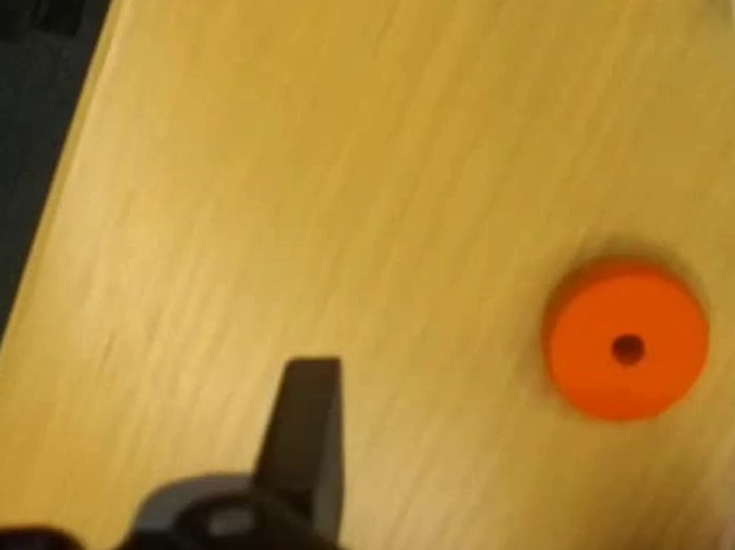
If we moved the orange disc instead of the camera, which way sideways would it need to go to be horizontally centred in the photo? left
Please say whether the orange disc is too wide for gripper fingers that open to 0.09 meters. (Y/N) N
